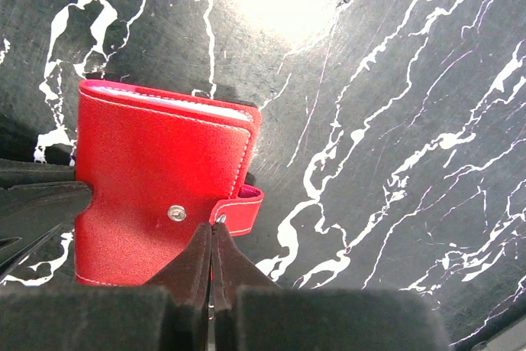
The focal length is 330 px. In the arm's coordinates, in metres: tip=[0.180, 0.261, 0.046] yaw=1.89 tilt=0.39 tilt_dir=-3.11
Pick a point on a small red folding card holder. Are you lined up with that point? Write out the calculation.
Small red folding card holder: pixel (166, 141)
Spot straight below the gripper: (208, 214)
Offset right in the picture: about -0.017 m
Offset up in the picture: about 0.037 m
Picture right, in the arm's axes = (cos(yaw), sin(yaw)) = (cos(1.89), sin(1.89)) = (-0.314, 0.949)
Picture up, in the arm's axes = (-sin(yaw), cos(yaw)) = (-0.949, -0.314)
Move = offset right * picture right + offset up * picture up = -0.017 * (-0.314, 0.949) + 0.037 * (-0.949, -0.314) = (-0.030, -0.028) m
Target = tip + move = (0.180, 0.261) + (-0.030, -0.028) = (0.150, 0.233) m
Distance to move = sqrt((-0.030)^2 + (-0.028)^2) = 0.041 m
Lined up (within 0.02 m)? 0.041 >= 0.02, so no
